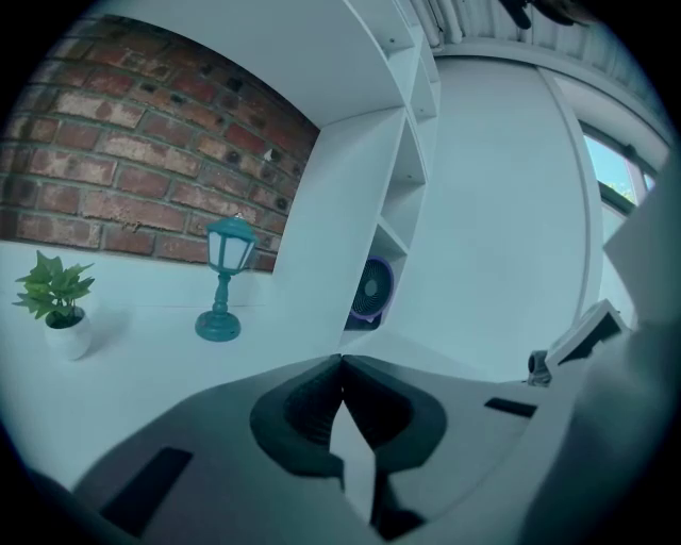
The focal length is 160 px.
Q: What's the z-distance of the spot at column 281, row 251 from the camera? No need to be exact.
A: 15 inches
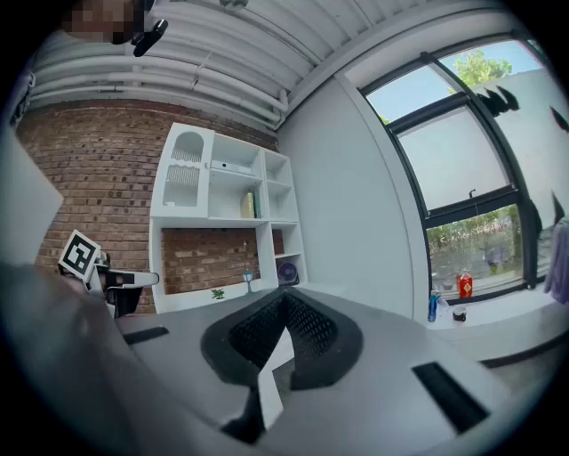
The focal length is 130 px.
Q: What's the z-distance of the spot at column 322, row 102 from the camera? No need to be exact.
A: 44 inches
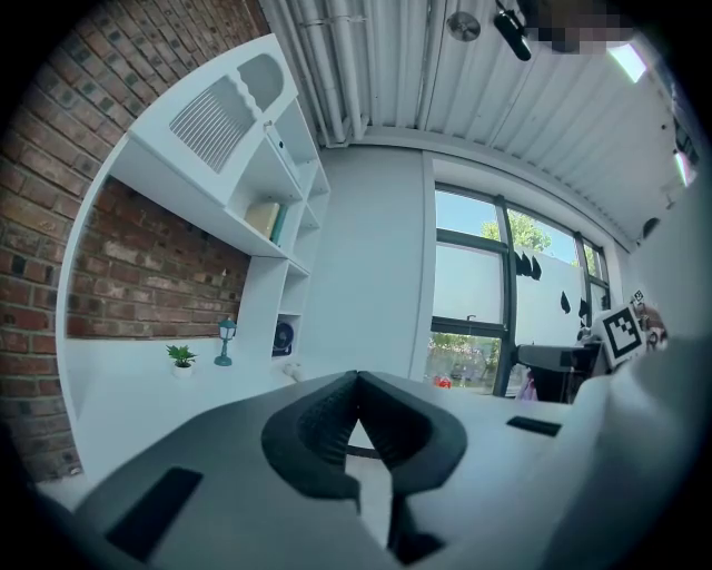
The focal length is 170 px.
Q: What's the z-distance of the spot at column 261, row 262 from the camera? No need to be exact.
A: 31 inches
